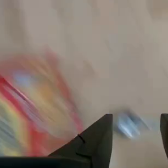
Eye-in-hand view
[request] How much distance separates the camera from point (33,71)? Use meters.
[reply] 0.228m.
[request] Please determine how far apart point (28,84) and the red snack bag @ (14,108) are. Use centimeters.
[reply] 3.1cm.
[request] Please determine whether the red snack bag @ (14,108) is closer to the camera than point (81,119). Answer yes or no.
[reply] Yes.
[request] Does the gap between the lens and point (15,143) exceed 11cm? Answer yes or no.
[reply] Yes.
